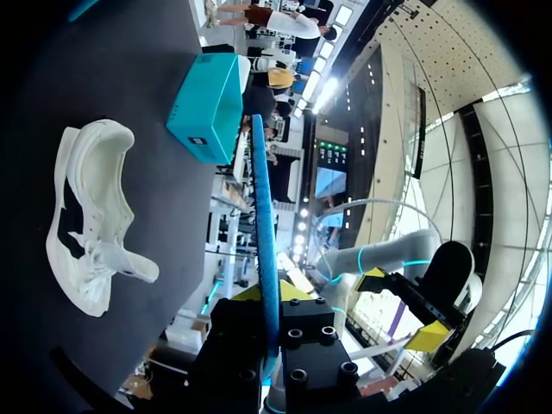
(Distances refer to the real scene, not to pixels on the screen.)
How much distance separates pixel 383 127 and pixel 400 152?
103.6 cm

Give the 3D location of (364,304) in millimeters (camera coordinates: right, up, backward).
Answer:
(2847, -2918, -4719)

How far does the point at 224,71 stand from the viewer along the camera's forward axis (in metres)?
0.399

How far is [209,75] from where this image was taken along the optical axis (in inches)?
15.56

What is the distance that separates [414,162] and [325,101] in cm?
428.0

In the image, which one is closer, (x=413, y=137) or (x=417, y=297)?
(x=417, y=297)

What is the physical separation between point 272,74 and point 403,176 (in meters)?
4.940

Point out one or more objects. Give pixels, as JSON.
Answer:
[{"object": "insole", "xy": [263, 216]}]

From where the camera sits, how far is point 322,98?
20.577 feet

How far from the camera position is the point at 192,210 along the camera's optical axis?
0.744 meters

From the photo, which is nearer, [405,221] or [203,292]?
[203,292]

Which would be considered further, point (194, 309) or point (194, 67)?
point (194, 309)

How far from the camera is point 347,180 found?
685.0 cm

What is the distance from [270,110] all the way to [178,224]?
63.99 inches

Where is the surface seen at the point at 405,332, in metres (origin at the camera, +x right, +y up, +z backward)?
(1.774, -1.630, -1.557)

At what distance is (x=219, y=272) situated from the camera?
5147mm

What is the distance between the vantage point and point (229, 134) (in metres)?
0.758

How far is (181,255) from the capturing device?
2.129 feet
